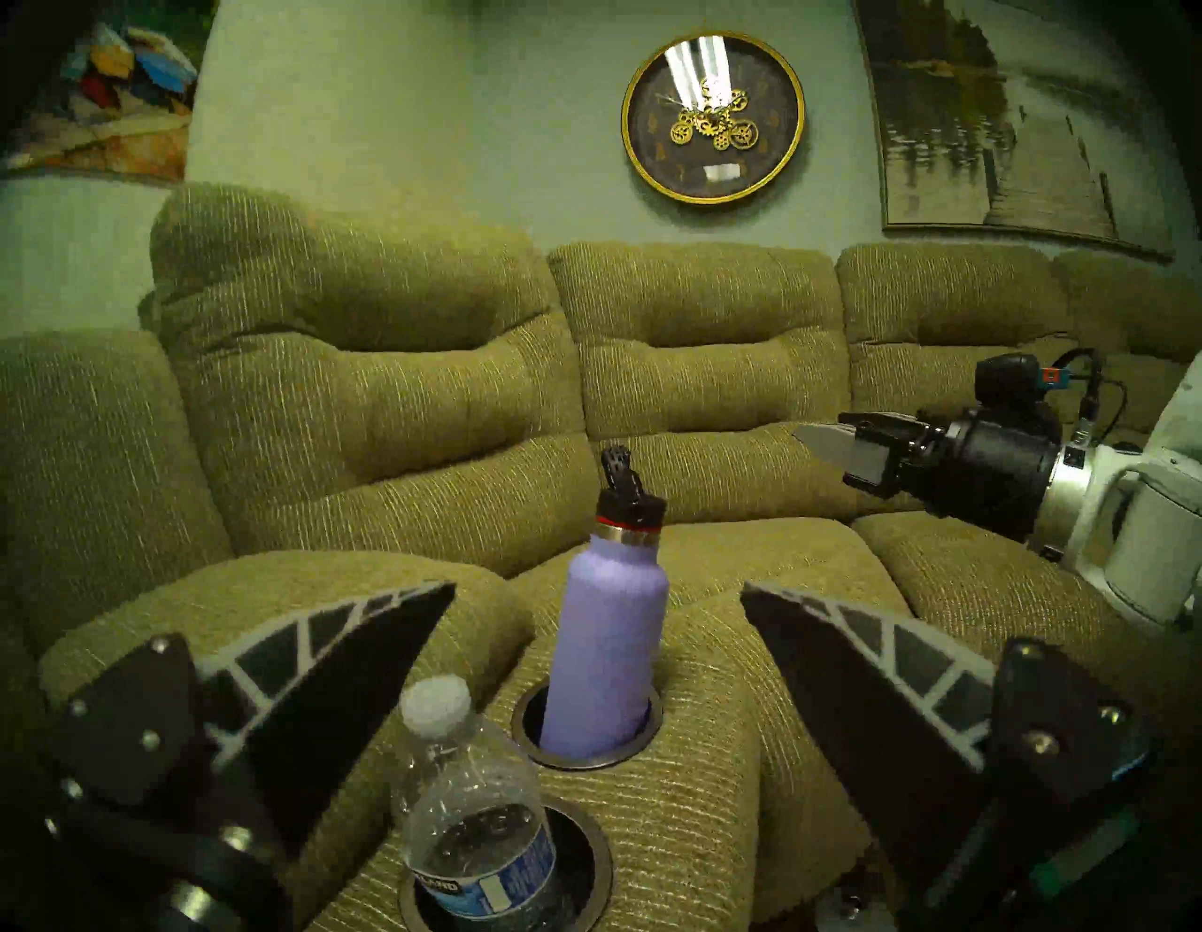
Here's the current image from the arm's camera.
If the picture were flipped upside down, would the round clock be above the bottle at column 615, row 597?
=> no
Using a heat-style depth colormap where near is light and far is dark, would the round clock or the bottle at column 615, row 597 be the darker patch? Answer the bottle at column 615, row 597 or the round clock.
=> the round clock
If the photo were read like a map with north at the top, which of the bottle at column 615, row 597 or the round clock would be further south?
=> the bottle
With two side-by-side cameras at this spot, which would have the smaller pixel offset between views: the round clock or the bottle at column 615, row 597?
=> the round clock
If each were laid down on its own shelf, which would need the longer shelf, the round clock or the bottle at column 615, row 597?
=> the round clock
